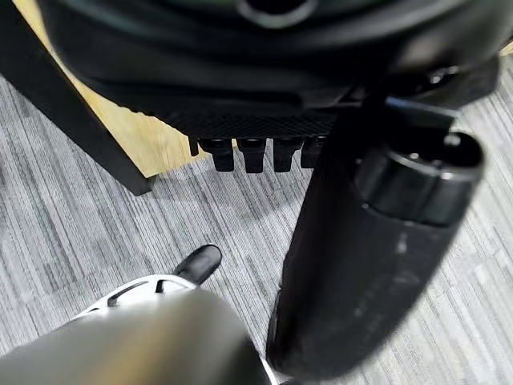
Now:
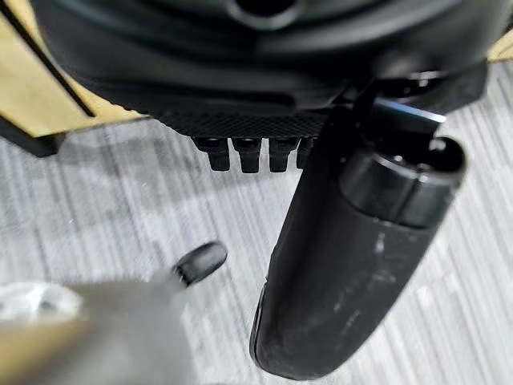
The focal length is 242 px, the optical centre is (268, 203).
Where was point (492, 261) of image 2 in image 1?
out of view
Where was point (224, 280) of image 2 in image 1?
hidden
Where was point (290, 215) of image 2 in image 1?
on the gripper
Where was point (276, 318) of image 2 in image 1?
on the gripper
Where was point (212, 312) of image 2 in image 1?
hidden
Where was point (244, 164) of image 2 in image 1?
on the gripper
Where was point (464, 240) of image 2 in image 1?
[506, 218]
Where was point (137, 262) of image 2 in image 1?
[236, 276]
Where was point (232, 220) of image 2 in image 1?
hidden
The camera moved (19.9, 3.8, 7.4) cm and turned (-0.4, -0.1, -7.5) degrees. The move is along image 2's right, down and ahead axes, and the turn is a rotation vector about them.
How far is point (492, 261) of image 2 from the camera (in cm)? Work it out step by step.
In image 1: out of view, so can't triangulate
Depth by eye ≈ 78.0 cm
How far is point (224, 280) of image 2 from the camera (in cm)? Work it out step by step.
In image 1: hidden, so can't triangulate
Depth by eye ≈ 60.3 cm
